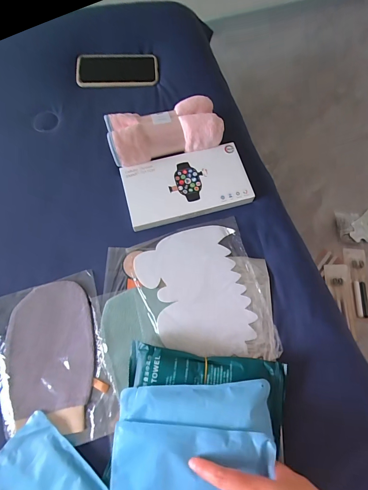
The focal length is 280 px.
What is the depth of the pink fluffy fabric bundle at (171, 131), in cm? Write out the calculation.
Edge pixels: (108, 142), (222, 118)
Real size across the view ≈ 19.6 cm
Apparent size = sqrt((222 - 108)^2 + (142 - 118)^2) = 116 px
Depth = focal length * real size / apparent size = 280 * 19.6 / 116 = 47.3 cm
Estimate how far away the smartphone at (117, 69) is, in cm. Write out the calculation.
Edge pixels: (75, 71), (158, 70)
Real size across the view ≈ 16.2 cm
Apparent size = sqrt((158 - 75)^2 + (71 - 70)^2) = 83 px
Depth = focal length * real size / apparent size = 280 * 16.2 / 83 = 54.7 cm
